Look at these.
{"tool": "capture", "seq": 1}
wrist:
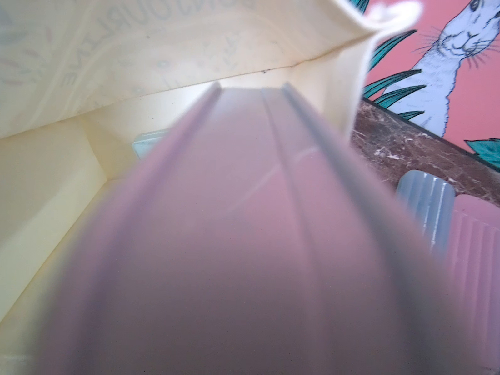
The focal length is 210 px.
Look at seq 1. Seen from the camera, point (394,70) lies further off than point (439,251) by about 4.9in.
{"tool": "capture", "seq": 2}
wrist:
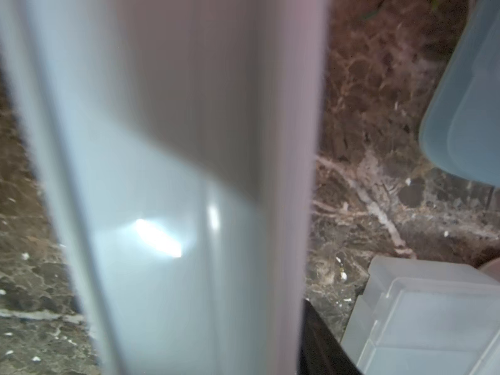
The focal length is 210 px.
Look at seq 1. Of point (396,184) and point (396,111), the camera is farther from point (396,111).
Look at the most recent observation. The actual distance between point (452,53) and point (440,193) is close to 2.7in.
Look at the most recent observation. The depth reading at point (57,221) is 4.3in.
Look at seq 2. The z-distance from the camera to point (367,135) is 4.4in.
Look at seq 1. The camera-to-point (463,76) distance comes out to 14.6in.
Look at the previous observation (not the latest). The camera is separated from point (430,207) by 13.1in.
